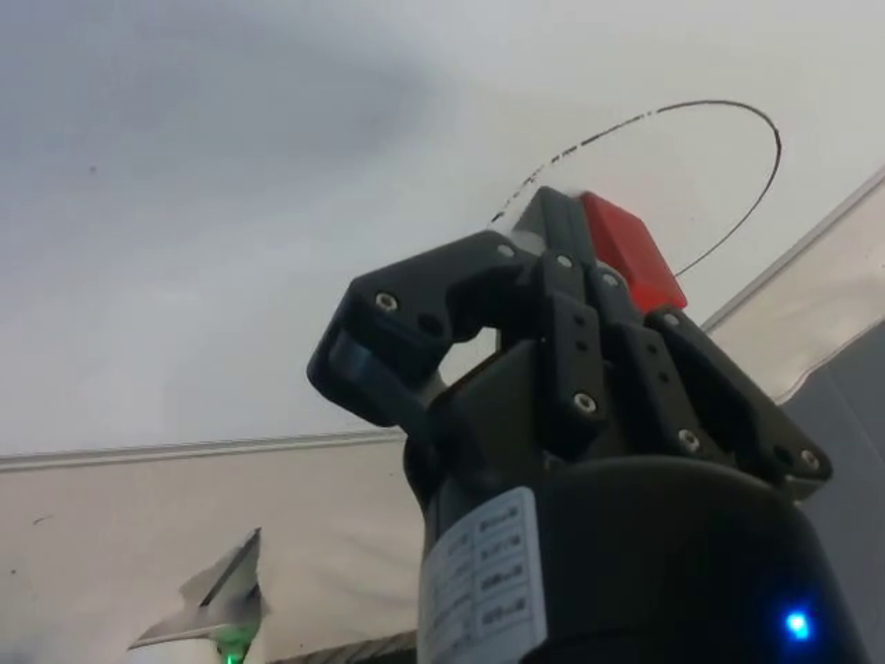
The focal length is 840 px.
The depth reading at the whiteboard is 29.1 centimetres.
